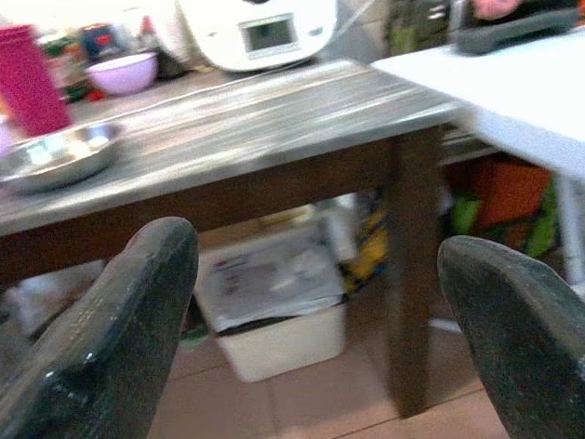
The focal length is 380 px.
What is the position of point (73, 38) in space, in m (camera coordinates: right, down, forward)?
(-0.484, -0.399, 0.833)

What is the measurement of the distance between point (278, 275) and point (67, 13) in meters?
0.789

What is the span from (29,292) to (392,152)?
0.990 meters

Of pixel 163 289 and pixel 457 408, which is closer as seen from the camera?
pixel 163 289

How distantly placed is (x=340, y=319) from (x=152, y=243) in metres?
0.877

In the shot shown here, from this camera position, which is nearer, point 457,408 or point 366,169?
point 366,169

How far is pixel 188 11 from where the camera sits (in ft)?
2.465

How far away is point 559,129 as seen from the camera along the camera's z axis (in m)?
0.353

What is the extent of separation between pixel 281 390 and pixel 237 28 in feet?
2.743

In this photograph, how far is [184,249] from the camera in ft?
0.297

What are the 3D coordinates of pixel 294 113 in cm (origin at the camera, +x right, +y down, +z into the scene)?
(0.2, -13.9, 49.2)

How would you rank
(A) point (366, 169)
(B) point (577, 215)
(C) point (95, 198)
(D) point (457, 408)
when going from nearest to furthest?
(C) point (95, 198), (A) point (366, 169), (B) point (577, 215), (D) point (457, 408)

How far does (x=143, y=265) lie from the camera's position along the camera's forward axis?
73 mm

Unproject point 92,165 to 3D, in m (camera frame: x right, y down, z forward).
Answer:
(-0.215, -0.059, 0.407)

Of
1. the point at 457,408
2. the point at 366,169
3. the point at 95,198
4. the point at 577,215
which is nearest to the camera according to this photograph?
the point at 95,198

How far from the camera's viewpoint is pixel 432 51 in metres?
0.679

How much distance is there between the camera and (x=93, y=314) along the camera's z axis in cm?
6.2

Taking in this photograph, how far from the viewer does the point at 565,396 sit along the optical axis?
0.059m

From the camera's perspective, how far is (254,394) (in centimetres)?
96.0

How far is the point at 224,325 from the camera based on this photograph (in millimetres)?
839

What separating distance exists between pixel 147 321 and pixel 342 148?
36.7cm

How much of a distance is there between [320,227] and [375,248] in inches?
6.07

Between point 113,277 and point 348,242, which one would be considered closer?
point 113,277
